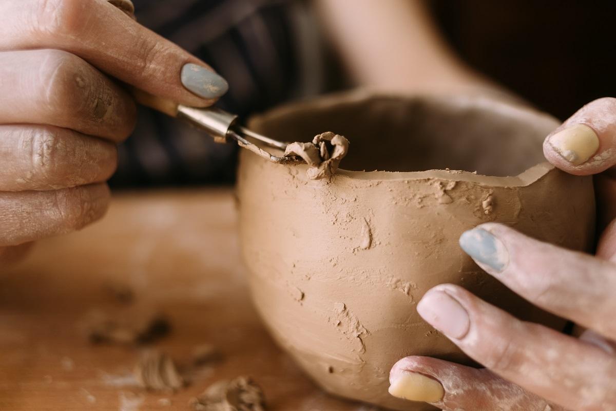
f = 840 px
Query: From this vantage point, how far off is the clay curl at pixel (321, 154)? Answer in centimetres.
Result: Roughly 20.0 centimetres.
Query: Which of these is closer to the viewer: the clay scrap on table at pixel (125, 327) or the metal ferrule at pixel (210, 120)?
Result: The metal ferrule.
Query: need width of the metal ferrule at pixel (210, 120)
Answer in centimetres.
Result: Roughly 0.7 centimetres.
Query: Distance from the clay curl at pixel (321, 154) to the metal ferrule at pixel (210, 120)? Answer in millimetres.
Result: Roughly 39 millimetres.
